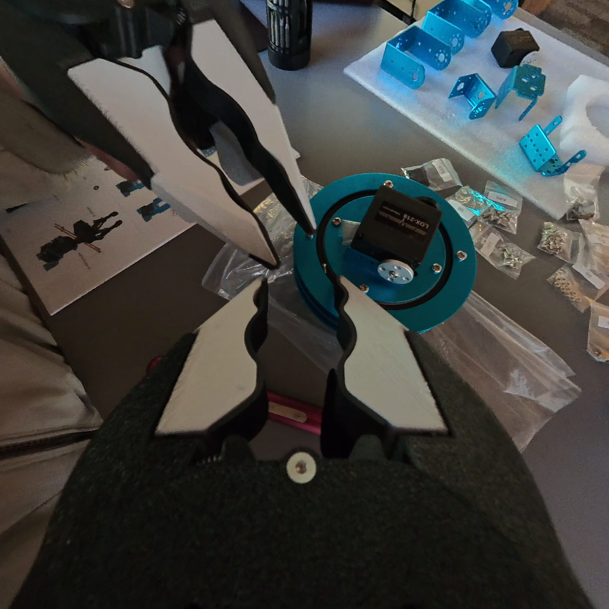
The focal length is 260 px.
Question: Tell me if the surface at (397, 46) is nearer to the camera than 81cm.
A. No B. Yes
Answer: B

